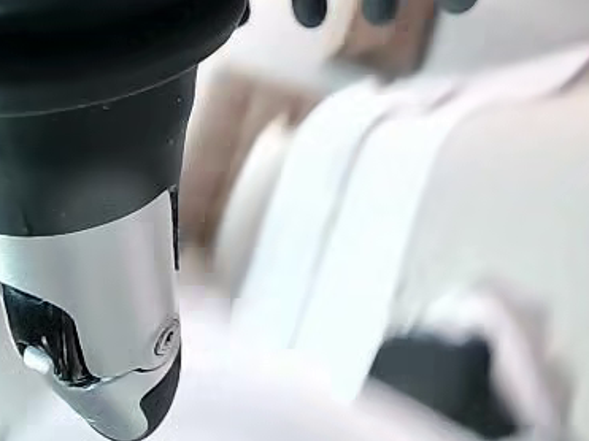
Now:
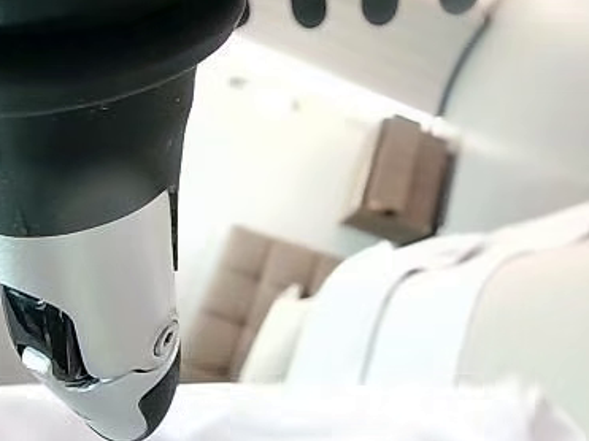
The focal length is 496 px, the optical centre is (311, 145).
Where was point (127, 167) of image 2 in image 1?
on the gripper
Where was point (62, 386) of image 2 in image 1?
on the gripper
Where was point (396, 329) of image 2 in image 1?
[362, 173]
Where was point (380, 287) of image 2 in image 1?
[351, 132]
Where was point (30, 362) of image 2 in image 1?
on the gripper
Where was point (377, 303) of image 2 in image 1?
[347, 147]
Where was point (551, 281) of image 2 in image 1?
[508, 143]
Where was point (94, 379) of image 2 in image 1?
on the gripper
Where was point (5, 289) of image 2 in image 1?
on the gripper
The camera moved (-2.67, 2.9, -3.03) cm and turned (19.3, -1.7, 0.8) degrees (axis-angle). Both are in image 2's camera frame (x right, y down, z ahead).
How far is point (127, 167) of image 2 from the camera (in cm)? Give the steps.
Same point in image 1: it moves with the camera, so can't triangulate
Depth by eye ≈ 6.4 cm
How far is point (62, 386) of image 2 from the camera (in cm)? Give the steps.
Same point in image 1: it moves with the camera, so can't triangulate
Depth by eye ≈ 8.4 cm
